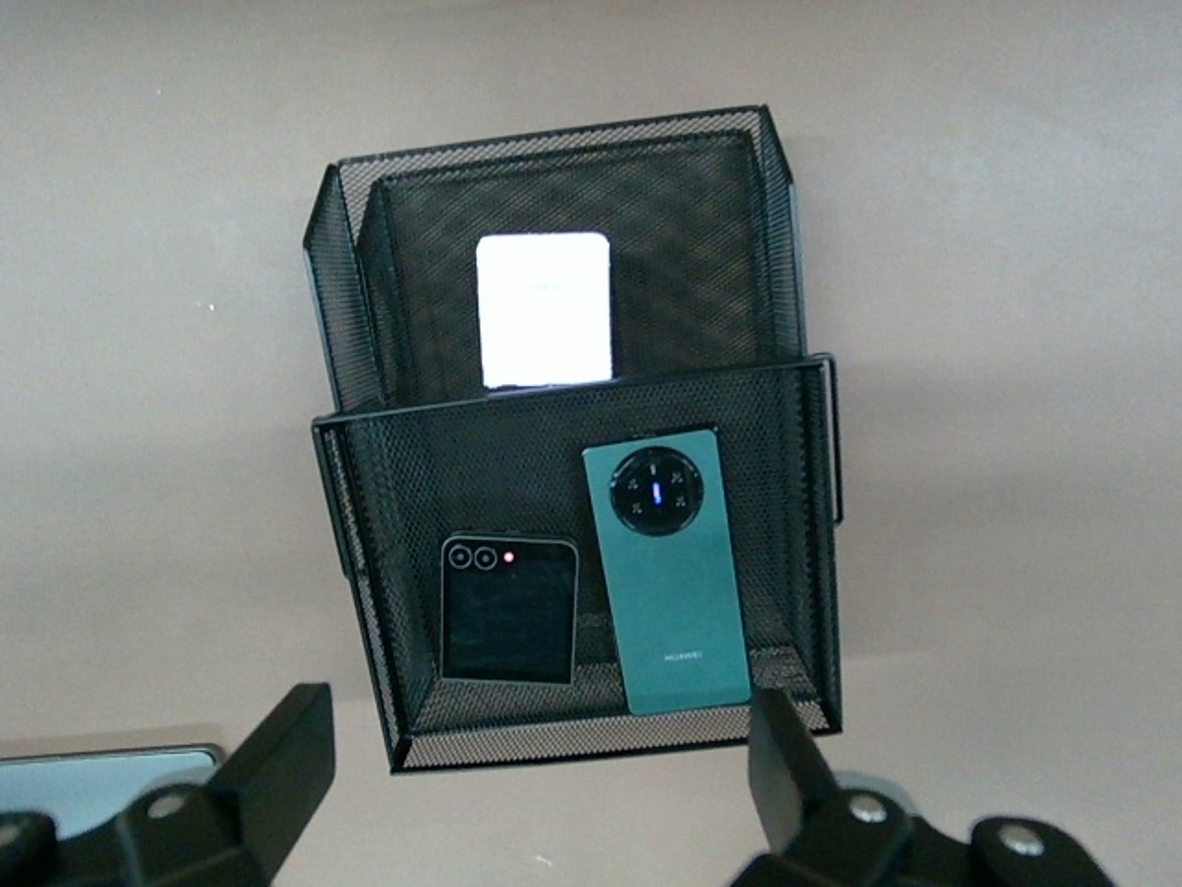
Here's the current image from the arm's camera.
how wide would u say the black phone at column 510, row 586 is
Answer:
About 7.3 cm, judging by the image.
